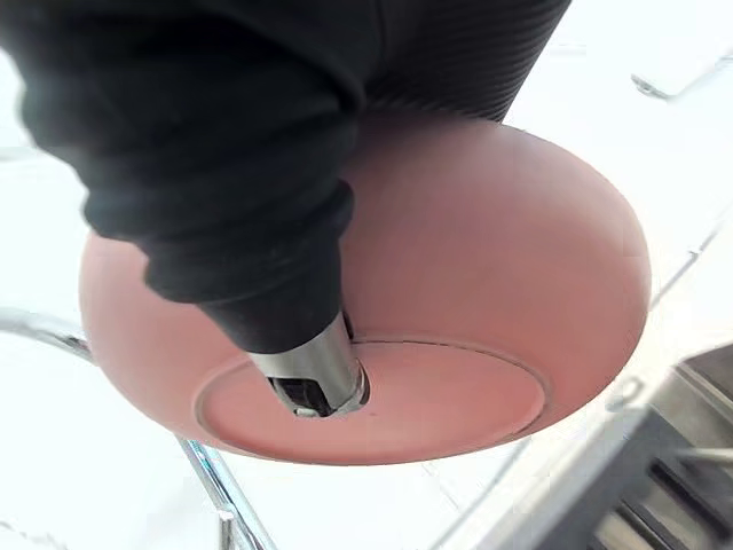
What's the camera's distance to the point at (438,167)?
Roughly 8.3 cm.
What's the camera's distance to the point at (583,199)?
Roughly 9.1 cm.
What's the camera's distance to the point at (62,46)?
Roughly 3.3 cm.
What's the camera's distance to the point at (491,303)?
Roughly 9.7 cm.
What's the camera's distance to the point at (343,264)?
Roughly 8.9 cm.
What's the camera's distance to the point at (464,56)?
Roughly 6.1 cm.
